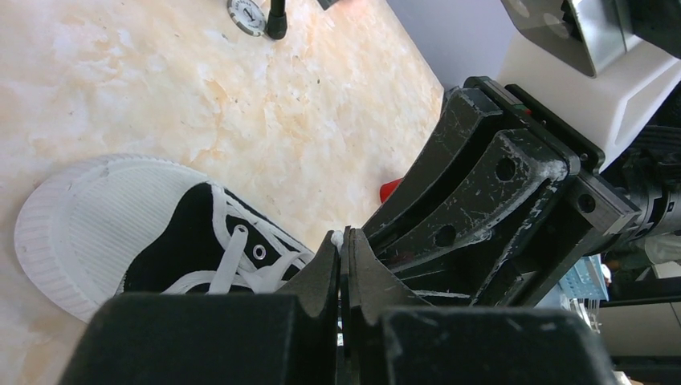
Tell me the distance between the spot at (63, 245) and the spot at (124, 18). Report lengths in centimetres.
16.8
Of the spot at (96, 107) and the spot at (63, 245), is the latter farther from the camera? (Y/N)
N
What's the z-distance of the spot at (579, 184) from the camera (centimetres)?
11.1
Which is closer to the camera if you compare the spot at (193, 50) and the spot at (601, 47)?
spot at (601, 47)
What's the camera depth reading for the spot at (124, 18) (centimetres)?
22.9
Length of the straight line joining the spot at (415, 266) and the spot at (96, 107) (centimetres)?
20.0
What's the as-the-crow-flies distance from the spot at (193, 50) to the spot at (579, 184) (centimetres)?
26.6
